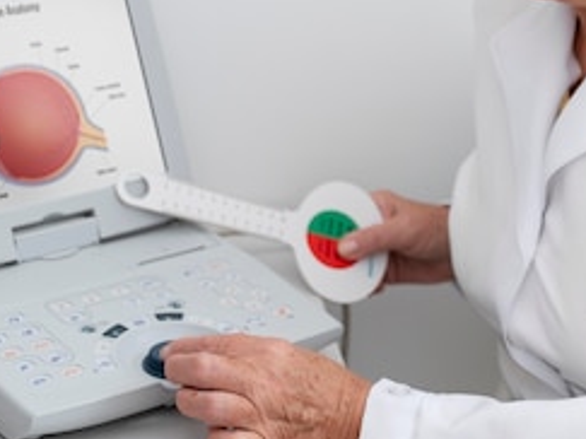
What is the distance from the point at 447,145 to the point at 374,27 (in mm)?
152

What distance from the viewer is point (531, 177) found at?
137cm

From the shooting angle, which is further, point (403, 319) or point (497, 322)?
point (403, 319)

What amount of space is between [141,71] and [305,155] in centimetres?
26

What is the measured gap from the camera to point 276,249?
1639mm

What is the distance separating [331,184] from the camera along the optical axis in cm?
157

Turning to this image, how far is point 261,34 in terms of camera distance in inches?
65.7

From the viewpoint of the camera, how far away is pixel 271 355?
1.26 meters

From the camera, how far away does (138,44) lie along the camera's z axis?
1.52 meters

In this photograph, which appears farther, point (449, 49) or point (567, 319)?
point (449, 49)

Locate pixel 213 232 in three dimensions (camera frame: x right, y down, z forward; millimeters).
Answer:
(-75, 12, 1572)

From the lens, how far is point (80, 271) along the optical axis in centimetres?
143

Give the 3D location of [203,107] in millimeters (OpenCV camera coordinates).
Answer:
(-91, -114, 1696)

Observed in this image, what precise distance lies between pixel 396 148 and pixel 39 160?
0.43 metres

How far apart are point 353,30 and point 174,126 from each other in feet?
0.81

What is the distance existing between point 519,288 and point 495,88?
19cm

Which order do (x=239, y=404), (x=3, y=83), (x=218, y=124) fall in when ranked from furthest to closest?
(x=218, y=124)
(x=3, y=83)
(x=239, y=404)

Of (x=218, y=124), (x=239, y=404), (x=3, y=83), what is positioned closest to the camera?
(x=239, y=404)

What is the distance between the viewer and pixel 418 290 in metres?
1.79

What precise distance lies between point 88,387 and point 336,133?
0.56 metres

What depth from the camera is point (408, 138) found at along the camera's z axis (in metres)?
1.72

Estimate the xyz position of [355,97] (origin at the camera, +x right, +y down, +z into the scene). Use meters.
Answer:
(0.06, -0.12, 1.70)
